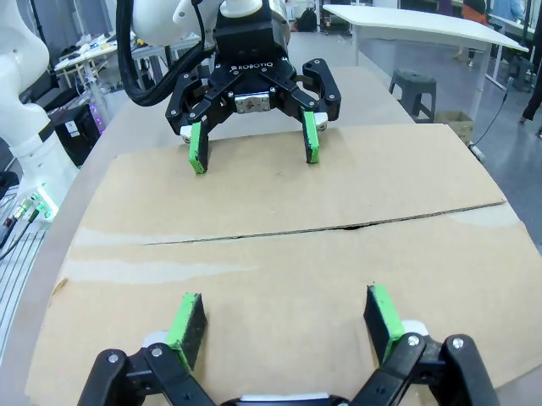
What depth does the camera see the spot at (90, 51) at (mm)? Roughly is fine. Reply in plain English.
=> Roughly 1560 mm from the viewpoint.
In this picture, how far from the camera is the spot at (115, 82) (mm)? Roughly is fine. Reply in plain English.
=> It's roughly 1773 mm from the lens.
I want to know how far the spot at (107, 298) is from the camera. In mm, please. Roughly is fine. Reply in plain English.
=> Approximately 165 mm.
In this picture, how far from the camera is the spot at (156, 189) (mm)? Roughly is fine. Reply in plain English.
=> The camera is 242 mm from the spot at (156, 189).
